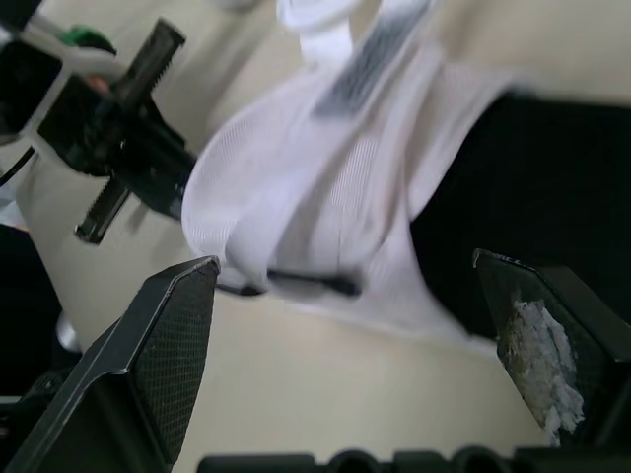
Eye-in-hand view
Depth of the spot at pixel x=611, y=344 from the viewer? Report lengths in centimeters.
6.0 centimeters
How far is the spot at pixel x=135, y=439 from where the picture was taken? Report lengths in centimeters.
6.3 centimeters
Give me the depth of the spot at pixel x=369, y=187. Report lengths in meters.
0.125 meters
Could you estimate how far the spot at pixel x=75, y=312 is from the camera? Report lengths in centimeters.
27.0 centimeters
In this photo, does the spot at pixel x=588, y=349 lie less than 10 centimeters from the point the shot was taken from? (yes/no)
yes
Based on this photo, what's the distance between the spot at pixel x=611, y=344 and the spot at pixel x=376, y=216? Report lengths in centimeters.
7.4 centimeters
